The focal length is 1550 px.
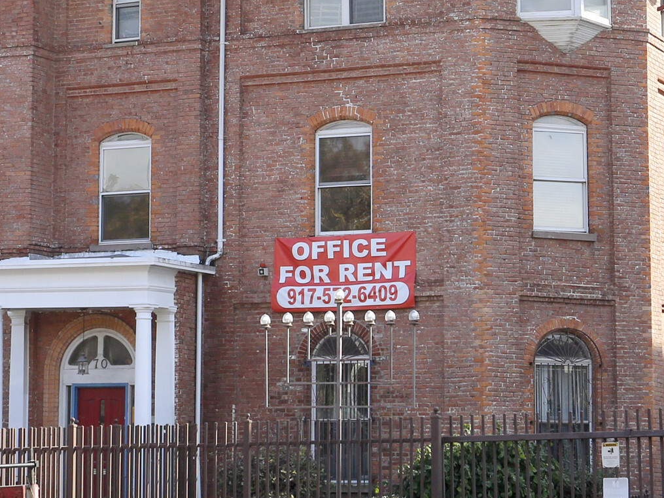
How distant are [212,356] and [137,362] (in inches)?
68.2

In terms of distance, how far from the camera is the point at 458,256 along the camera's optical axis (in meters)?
23.9

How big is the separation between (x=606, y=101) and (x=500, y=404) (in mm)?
5229

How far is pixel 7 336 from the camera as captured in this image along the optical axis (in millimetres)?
24988

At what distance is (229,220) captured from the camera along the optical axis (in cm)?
2519

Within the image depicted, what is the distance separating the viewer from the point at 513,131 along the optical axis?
2417 cm

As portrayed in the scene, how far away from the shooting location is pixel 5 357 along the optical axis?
24973 mm

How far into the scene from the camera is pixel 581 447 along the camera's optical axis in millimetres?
24395

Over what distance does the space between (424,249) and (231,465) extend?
6.92 meters

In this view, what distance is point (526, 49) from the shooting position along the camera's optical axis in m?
24.5

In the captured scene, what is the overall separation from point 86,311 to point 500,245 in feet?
22.1

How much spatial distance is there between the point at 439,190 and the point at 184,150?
4.27m

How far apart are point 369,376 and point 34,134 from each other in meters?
6.77

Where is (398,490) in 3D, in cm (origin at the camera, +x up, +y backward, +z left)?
(-271, -1752, -74)

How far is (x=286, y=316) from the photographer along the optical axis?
23.0 meters

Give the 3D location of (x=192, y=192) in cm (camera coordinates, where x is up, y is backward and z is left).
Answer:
(92, -2519, 228)

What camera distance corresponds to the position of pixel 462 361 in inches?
932

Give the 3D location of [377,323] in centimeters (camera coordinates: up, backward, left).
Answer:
(-117, -2439, -70)
